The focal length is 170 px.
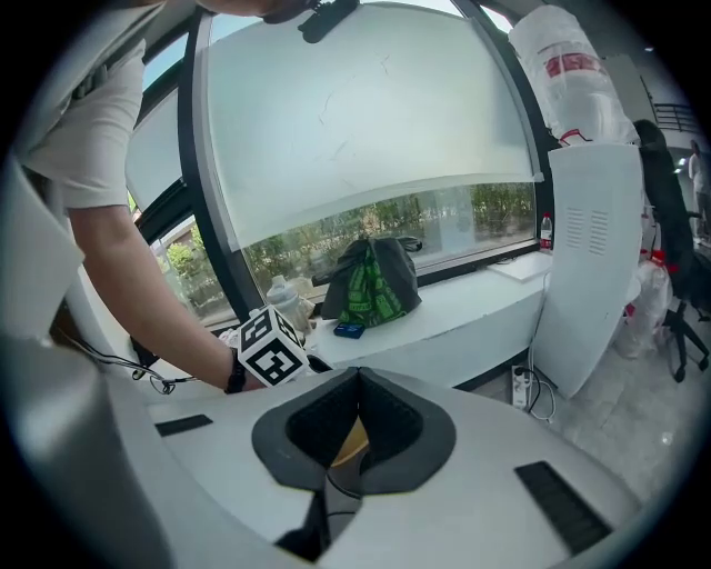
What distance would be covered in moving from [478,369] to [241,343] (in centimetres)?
73.0

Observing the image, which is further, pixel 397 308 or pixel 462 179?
pixel 462 179

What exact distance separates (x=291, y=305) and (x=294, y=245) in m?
0.371

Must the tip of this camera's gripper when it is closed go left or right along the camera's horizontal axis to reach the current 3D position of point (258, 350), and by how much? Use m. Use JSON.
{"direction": "left", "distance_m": 0.114}

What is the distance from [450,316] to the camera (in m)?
0.478

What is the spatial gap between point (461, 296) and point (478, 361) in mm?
249

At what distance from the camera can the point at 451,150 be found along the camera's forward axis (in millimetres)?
573

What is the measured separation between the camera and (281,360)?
192mm

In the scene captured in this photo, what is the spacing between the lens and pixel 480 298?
0.510 m

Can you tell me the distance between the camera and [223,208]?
0.563 m

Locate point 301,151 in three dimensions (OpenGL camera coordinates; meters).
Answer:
(-0.219, 0.518, -0.535)

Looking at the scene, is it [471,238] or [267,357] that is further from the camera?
[471,238]

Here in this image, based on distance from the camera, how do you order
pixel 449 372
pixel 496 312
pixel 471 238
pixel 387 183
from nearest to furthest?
pixel 496 312 → pixel 449 372 → pixel 387 183 → pixel 471 238

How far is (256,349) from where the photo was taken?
7.00 inches

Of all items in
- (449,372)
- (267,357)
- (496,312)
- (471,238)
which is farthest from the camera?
(471,238)

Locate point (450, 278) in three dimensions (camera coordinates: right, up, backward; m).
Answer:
(0.419, 0.027, -0.701)

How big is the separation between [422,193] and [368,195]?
0.265m

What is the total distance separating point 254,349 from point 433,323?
1.504 feet

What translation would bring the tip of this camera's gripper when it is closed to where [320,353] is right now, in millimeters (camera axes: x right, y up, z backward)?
(-104, -155, -365)

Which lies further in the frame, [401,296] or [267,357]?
[401,296]

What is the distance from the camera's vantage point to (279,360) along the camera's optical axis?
0.628 ft

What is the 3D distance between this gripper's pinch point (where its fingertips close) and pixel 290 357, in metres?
0.127

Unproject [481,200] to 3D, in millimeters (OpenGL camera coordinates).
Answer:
(653, 442, -711)

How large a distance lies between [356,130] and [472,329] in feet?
2.710

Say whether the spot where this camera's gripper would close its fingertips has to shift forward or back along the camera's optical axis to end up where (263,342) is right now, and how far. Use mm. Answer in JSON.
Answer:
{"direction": "forward", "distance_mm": 74}

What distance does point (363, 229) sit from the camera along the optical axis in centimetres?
71.5

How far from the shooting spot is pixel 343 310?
525 millimetres
